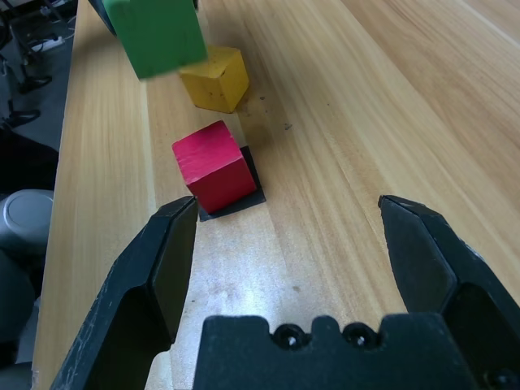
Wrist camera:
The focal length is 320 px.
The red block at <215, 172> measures 1.6 in across.
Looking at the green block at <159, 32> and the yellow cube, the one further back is the yellow cube.
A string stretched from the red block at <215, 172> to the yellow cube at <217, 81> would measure 3.6 in.
